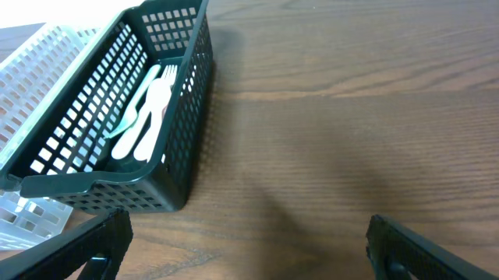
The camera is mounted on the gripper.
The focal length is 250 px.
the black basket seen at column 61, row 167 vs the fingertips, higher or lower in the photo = Higher.
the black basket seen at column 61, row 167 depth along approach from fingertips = 0.13 metres.
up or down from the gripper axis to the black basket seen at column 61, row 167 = Down.
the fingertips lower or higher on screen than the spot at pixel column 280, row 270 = Higher.
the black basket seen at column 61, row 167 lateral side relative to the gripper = Left.
